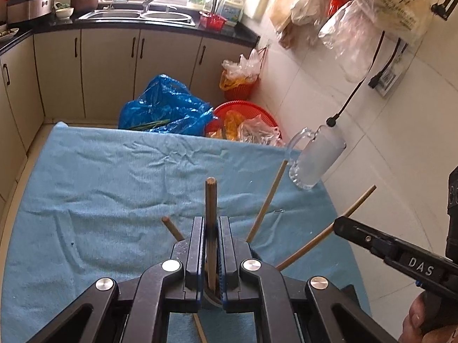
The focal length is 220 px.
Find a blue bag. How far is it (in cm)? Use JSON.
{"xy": [164, 109], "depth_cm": 79.2}
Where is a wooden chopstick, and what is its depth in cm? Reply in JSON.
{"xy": [211, 207], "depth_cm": 11.5}
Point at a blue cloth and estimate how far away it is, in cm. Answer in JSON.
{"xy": [108, 186], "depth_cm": 37.0}
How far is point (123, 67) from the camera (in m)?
1.17
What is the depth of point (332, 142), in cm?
42.1
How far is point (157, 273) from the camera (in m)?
0.07
